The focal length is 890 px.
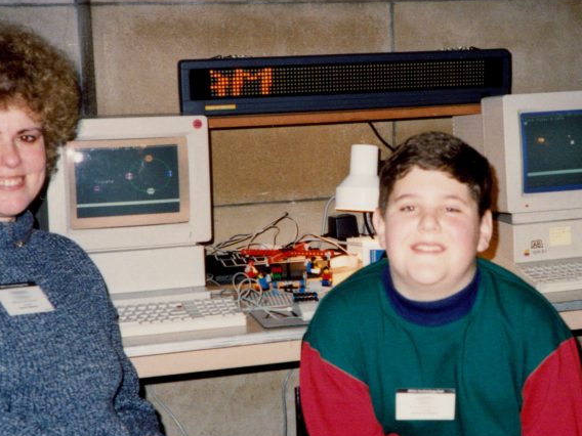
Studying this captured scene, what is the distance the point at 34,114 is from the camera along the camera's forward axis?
1919 mm

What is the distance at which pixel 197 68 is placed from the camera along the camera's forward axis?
268 centimetres

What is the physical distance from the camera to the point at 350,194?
8.72 feet

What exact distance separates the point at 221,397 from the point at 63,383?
4.66 feet

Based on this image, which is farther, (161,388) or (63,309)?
(161,388)

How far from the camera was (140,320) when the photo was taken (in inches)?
92.4

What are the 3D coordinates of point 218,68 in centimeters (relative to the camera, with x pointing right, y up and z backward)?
(-21, 45, -270)

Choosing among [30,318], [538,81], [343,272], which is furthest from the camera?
[538,81]

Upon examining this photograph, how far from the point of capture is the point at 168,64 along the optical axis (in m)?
2.98

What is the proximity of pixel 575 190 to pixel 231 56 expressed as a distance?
1.19 meters

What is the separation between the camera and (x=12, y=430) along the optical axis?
1.64 metres

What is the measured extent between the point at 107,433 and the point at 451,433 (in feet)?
2.34

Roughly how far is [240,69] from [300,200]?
0.63 meters

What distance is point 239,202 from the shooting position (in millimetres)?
3121

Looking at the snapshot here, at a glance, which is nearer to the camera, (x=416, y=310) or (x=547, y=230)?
(x=416, y=310)

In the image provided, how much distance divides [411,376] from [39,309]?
30.1 inches

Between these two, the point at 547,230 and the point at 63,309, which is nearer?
the point at 63,309

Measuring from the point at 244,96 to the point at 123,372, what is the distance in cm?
103

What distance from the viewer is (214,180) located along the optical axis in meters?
3.10

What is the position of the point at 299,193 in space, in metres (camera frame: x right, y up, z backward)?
(0.03, 0.09, -3.17)

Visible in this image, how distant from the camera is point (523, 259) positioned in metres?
2.83

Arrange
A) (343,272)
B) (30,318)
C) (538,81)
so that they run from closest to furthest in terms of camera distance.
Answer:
(30,318) < (343,272) < (538,81)

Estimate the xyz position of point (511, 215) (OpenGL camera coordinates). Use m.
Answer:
(0.71, 0.01, -2.82)
